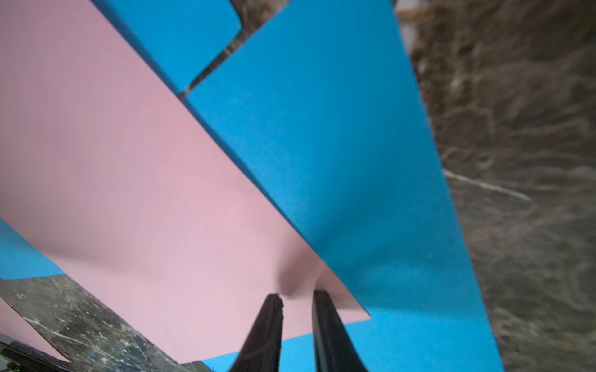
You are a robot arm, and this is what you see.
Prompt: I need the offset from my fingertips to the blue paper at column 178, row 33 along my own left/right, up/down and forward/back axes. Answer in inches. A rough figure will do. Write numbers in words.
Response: One inch to the left, then four inches up, then zero inches forward.

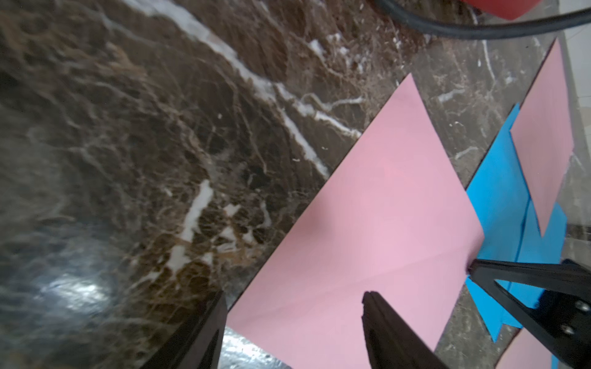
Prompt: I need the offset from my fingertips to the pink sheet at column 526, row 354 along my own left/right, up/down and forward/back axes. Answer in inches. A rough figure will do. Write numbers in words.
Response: Thirteen inches to the right, then ten inches down, then four inches forward.

